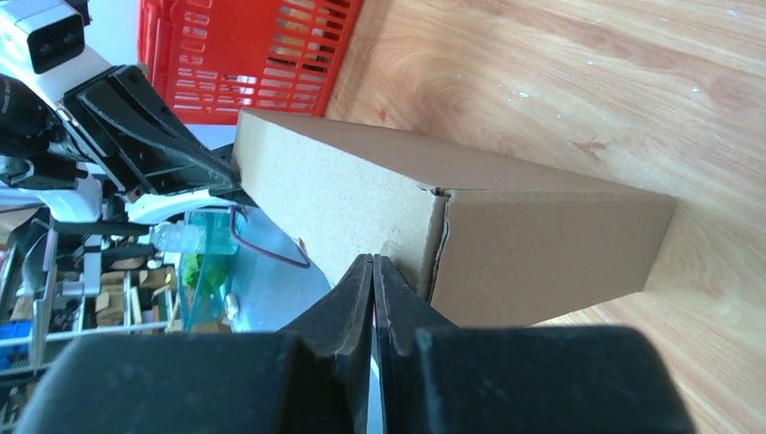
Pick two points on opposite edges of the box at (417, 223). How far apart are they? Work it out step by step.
Actual size ≈ 28.5 cm
Edge pixels: (242, 180), (644, 280)
Size in pixels = √((644 - 242)² + (280 - 180)²) = 414 px
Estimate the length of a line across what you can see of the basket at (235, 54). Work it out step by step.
Actual size ≈ 24.7 cm
Edge pixels: (143, 62), (340, 62)
Size in pixels = 340 - 143 = 197 px
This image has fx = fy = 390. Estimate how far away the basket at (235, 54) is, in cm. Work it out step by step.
Depth = focal length × actual size / size in pixels = 390 × 24.7 / 197 = 48.9 cm
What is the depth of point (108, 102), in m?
0.289
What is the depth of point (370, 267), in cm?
12.7
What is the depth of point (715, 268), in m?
0.209
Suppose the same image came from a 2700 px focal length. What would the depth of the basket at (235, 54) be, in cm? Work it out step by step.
Depth = focal length × actual size / size in pixels = 2700 × 24.7 / 197 = 338.5 cm
